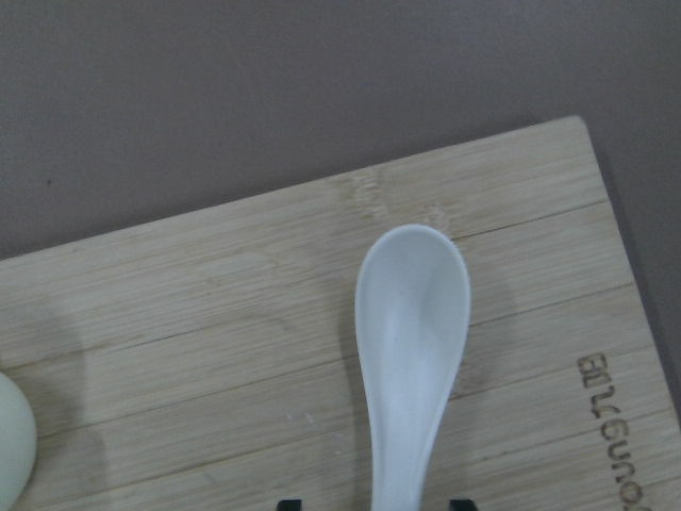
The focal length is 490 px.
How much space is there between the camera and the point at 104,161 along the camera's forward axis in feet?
0.626

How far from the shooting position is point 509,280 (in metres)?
0.175

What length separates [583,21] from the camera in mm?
199

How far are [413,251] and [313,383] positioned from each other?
0.187 feet

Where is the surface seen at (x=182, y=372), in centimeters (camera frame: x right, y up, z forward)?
(-5.5, -3.9, 17.1)

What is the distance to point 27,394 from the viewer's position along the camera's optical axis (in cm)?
16.8

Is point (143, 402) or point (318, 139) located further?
point (318, 139)

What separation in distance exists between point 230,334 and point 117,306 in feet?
0.134

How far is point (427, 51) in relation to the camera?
7.76 inches

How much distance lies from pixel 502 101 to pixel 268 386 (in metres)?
0.141

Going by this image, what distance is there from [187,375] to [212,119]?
97mm

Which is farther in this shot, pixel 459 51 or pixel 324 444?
pixel 459 51

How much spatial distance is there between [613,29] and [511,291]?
0.118 meters

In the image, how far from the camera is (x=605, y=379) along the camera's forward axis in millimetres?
172

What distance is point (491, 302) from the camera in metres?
0.174

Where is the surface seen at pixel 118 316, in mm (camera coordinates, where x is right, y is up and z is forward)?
(-77, -20, 172)

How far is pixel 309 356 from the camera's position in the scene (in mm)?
172

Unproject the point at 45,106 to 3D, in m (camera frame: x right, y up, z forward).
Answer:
(-0.116, 0.059, 0.193)

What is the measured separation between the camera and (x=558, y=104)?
0.196 metres

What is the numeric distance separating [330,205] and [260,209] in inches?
0.99

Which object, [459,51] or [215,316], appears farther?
[459,51]
